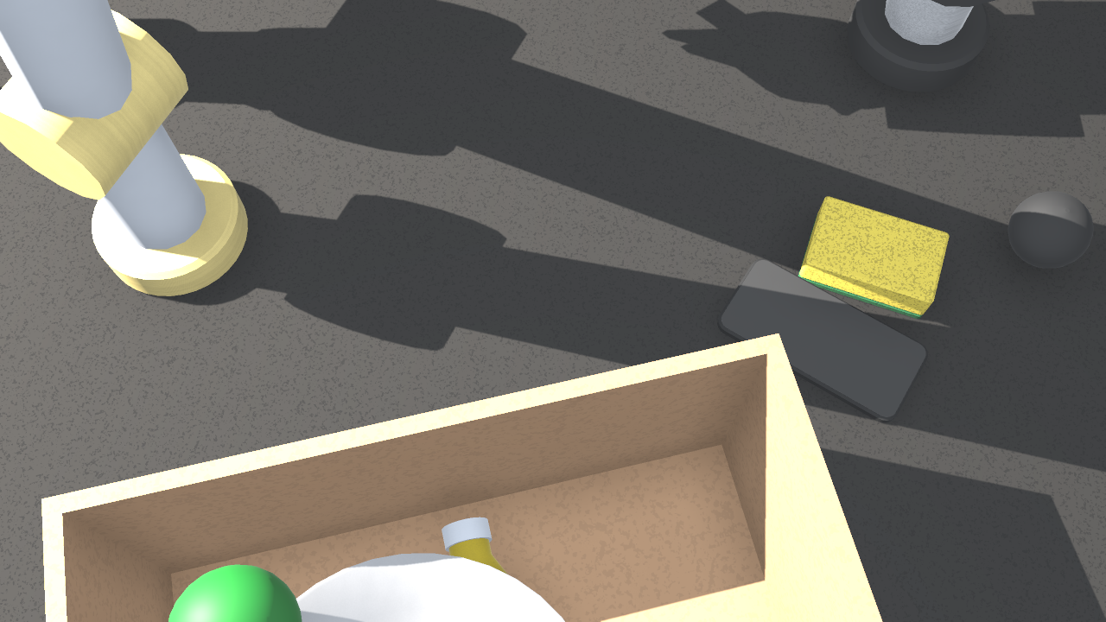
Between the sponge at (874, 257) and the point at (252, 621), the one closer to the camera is the point at (252, 621).
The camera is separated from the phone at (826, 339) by 748 mm.
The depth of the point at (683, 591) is 679 mm.
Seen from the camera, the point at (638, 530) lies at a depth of 696 mm.
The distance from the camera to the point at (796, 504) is 576 mm.
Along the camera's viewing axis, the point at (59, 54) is 539 mm out.
